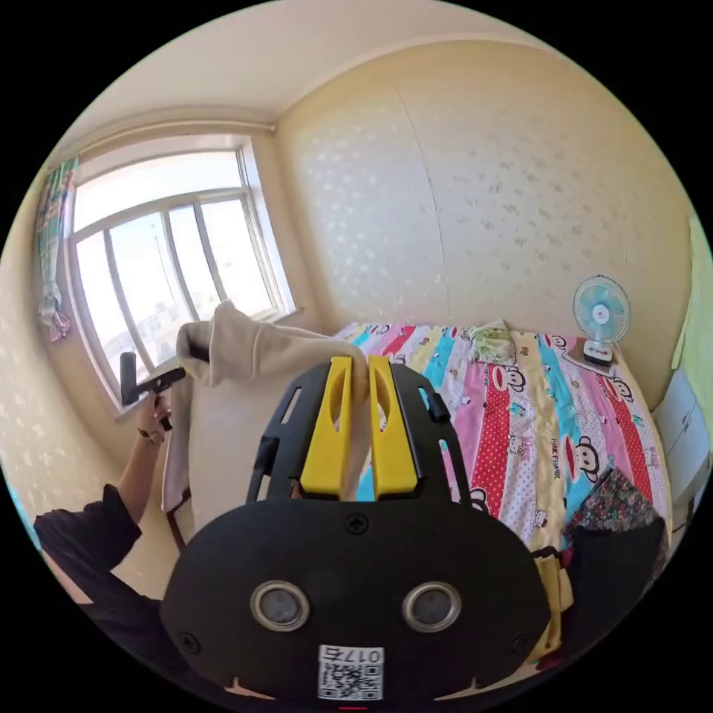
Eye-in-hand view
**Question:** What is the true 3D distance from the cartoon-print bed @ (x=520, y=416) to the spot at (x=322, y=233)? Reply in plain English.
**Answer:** Going straight from the cartoon-print bed @ (x=520, y=416) to the spot at (x=322, y=233) covers 1.852 m.

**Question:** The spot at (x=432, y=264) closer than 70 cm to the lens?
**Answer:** nope

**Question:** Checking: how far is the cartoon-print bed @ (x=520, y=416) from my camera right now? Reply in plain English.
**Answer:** In camera coordinates, the cartoon-print bed @ (x=520, y=416) has a depth of 0.627 m.

